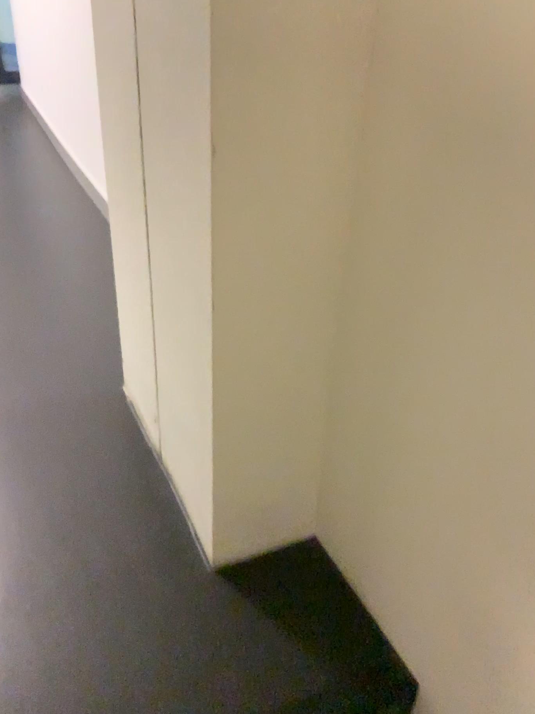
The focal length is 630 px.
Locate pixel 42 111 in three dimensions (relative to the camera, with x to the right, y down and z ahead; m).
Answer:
(-1.31, -1.43, 3.67)

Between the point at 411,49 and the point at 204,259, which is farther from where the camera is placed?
the point at 204,259

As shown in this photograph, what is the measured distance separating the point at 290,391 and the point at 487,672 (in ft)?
1.36

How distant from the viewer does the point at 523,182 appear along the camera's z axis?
54 cm

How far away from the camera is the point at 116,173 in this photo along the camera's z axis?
1028mm

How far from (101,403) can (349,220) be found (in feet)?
2.67

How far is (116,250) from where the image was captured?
46.7 inches

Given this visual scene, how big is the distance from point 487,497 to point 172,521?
0.60 metres

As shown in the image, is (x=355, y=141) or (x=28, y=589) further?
(x=28, y=589)

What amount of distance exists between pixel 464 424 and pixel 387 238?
23 cm

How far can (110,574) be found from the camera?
997mm

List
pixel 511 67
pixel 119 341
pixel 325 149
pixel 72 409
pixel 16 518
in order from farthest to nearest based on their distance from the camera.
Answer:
pixel 119 341
pixel 72 409
pixel 16 518
pixel 325 149
pixel 511 67

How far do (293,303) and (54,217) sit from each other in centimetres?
192

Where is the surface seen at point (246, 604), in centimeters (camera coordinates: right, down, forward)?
(-3, 38, 97)

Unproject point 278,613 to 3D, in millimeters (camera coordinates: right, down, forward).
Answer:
(17, 387, 958)

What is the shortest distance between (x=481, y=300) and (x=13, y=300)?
61.9 inches

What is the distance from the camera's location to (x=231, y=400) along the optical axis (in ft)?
2.77

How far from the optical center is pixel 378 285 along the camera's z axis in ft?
2.52

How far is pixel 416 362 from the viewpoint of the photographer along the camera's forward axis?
2.39 ft

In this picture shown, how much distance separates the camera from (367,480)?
0.88 metres

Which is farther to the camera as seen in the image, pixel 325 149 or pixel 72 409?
pixel 72 409

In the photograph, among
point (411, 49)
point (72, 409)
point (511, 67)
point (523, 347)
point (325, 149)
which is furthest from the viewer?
point (72, 409)

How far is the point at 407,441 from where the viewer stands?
0.77 m
